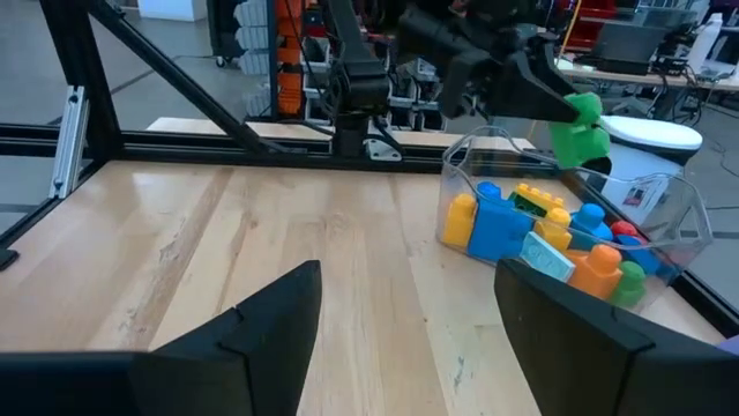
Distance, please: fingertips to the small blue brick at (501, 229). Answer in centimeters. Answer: 32.4 cm
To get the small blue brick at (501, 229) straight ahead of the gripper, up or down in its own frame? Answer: down
